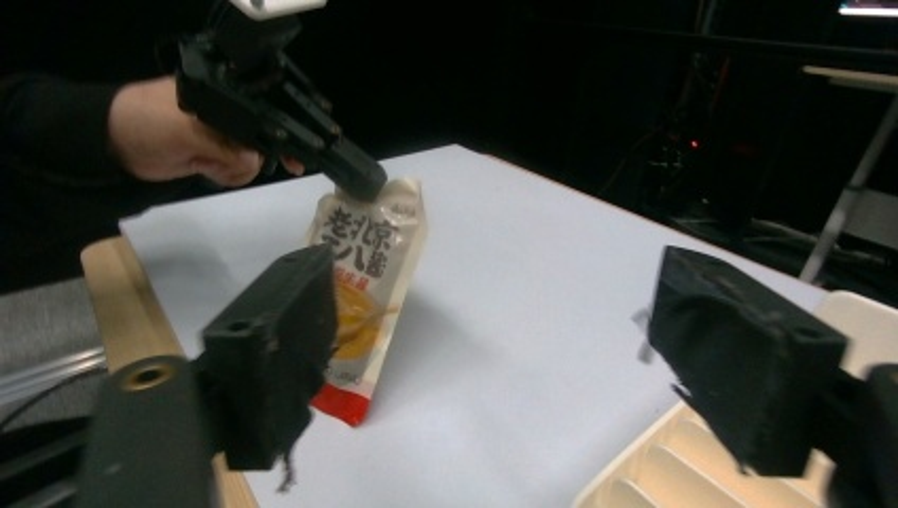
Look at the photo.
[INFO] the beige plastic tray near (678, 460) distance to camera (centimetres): 20
